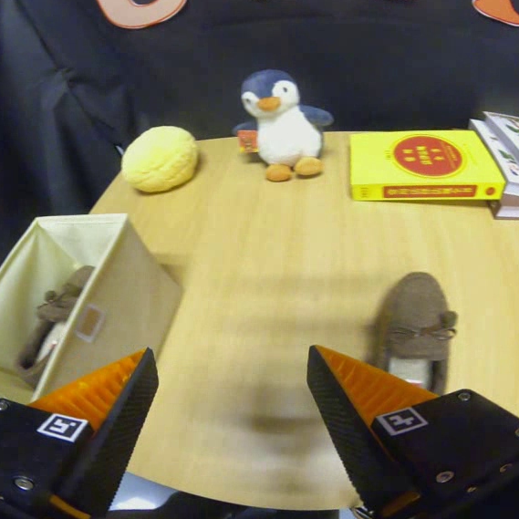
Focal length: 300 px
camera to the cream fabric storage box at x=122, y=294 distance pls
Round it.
~30 cm
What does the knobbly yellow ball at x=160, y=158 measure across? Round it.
~16 cm
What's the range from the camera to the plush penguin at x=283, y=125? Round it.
~48 cm
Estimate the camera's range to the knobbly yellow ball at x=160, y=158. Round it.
~54 cm
